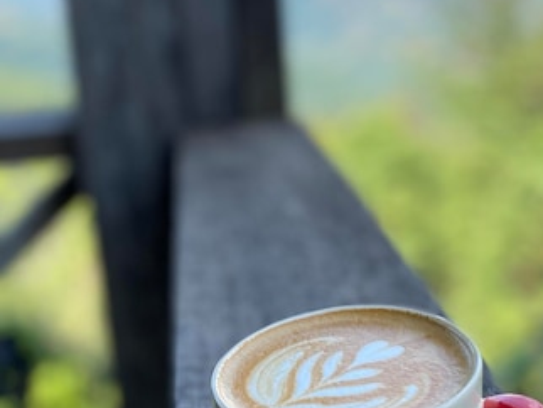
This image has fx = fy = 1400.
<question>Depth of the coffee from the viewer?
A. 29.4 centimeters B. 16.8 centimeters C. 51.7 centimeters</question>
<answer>C.</answer>
